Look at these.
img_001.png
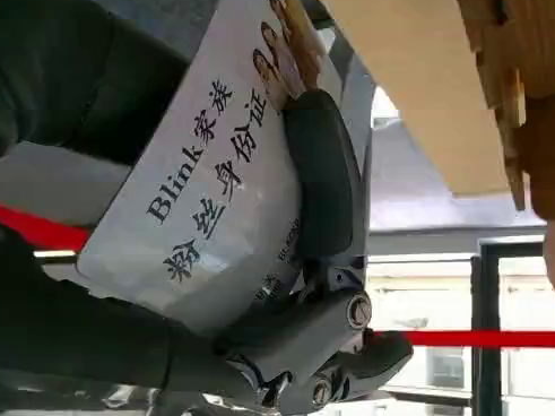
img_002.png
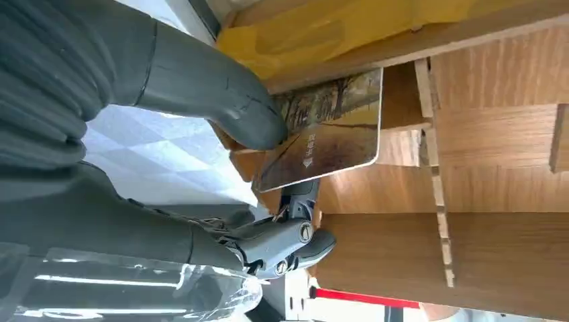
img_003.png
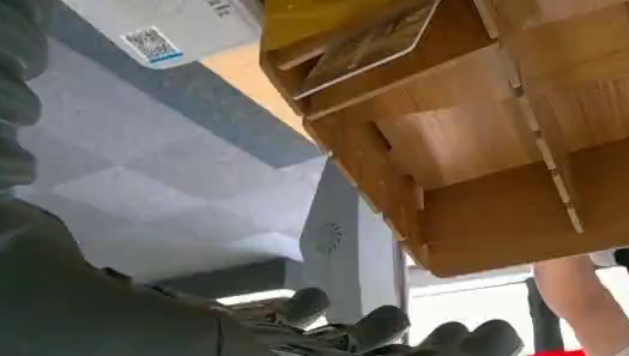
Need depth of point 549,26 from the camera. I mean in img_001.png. 19.1 cm.
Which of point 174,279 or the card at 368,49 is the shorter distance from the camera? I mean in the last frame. The card at 368,49.
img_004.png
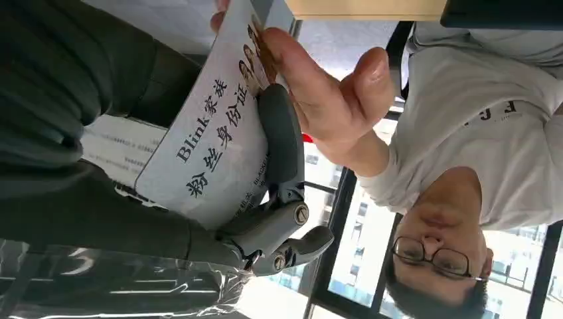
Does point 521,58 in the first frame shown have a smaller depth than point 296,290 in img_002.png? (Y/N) Y.
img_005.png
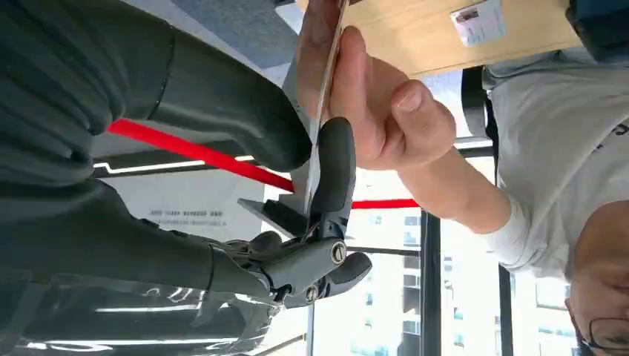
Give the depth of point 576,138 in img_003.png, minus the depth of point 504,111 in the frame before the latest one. -37.4 cm.
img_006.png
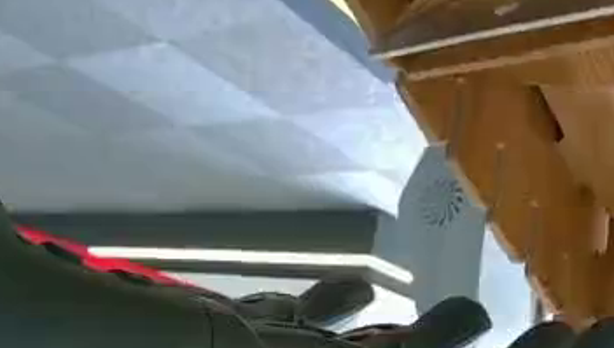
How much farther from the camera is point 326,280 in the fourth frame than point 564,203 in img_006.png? 267.1 cm.
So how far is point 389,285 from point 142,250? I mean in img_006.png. 145.8 cm.
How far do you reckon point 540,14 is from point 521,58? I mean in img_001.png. 2.1 cm.
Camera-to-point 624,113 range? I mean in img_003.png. 26.4 cm.
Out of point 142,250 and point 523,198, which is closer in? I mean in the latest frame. Point 523,198.
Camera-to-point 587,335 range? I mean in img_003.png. 73.8 cm.
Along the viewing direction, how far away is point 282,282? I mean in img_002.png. 115.8 cm.
